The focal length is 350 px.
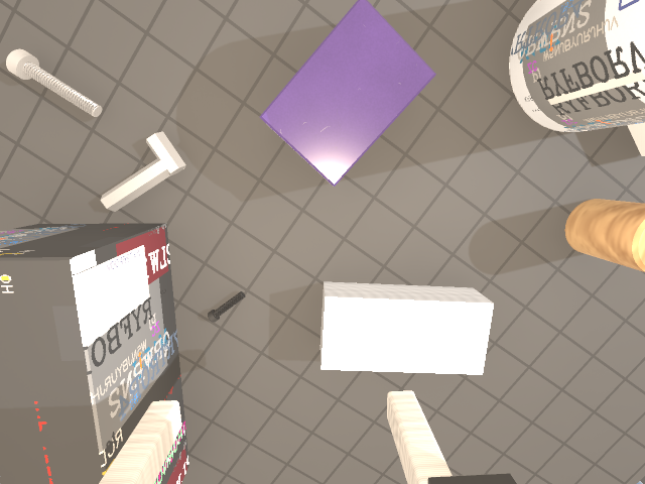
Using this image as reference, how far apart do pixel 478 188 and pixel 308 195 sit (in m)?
0.086

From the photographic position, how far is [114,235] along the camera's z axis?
143 millimetres

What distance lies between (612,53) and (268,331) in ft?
0.590

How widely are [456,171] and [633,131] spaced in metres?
0.087

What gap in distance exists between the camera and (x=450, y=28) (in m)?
0.162

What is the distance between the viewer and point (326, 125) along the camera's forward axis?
13.5cm

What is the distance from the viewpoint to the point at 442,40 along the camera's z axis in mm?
162

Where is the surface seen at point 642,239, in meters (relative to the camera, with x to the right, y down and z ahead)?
(0.129, -0.001, 0.141)

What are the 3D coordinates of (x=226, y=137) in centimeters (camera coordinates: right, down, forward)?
(-4.6, -5.0, 16.9)

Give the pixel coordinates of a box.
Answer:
[84,349]

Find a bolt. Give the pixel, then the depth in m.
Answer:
[225, 307], 0.181 m

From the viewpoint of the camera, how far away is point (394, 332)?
167mm

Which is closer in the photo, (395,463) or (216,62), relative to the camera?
(216,62)

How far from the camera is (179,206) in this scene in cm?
17.5

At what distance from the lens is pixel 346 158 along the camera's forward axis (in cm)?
13.8

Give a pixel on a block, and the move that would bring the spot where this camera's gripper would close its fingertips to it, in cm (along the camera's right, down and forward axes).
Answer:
[404,329], offset (5.2, -1.4, 4.8)

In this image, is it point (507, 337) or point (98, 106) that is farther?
point (507, 337)

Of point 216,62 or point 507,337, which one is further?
point 507,337

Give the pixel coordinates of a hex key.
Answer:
(146, 174)

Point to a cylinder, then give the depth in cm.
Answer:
[609,231], 15.4 cm

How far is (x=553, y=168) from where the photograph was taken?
0.176 meters

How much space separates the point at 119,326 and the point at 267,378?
0.295 ft
